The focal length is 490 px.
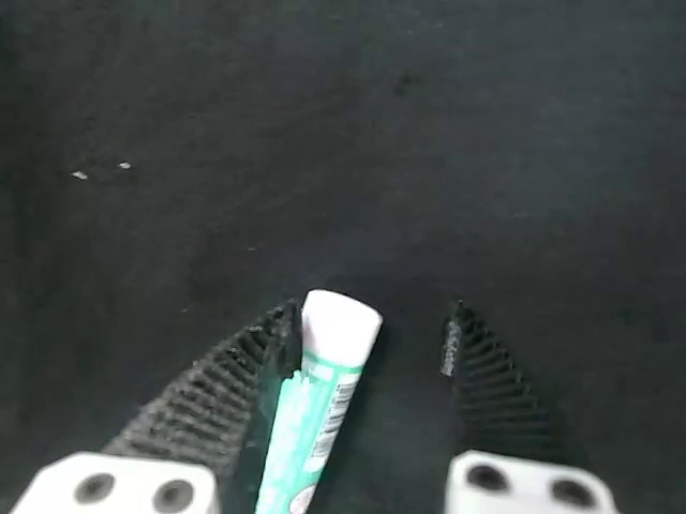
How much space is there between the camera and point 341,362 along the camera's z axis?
123mm

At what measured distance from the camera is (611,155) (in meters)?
0.13

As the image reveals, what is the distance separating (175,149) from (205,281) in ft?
0.13

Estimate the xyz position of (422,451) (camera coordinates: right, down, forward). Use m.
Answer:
(0.025, 0.059, 0.146)

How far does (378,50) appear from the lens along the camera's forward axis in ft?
0.45

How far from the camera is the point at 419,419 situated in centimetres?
14.5

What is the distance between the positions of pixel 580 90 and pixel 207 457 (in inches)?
5.00

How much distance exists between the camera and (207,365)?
0.351 feet

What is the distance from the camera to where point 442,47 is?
0.441 feet

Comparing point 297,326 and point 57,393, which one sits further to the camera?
point 57,393

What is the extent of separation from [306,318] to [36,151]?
102 mm

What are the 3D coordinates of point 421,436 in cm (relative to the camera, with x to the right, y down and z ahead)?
(2.5, 5.5, 14.5)

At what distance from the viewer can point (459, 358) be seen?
10.9cm

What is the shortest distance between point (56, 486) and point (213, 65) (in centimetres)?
11.3

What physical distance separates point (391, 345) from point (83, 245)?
10.1 cm

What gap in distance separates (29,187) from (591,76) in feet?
0.55

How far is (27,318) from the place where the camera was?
0.16 meters

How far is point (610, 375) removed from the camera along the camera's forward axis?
13.7 cm

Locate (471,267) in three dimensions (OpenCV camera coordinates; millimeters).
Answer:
(38, 4, 139)
